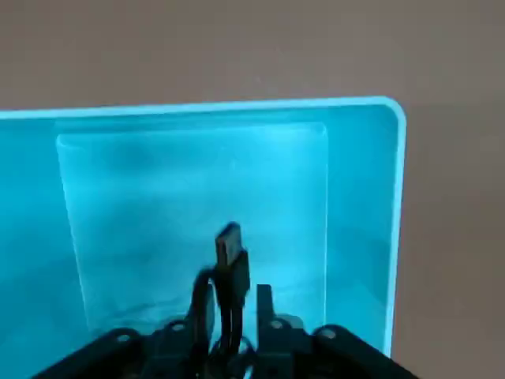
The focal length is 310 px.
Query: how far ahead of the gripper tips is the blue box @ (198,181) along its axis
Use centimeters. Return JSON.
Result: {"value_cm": 10.2}
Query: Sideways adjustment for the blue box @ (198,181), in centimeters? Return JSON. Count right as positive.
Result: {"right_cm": -3.7}
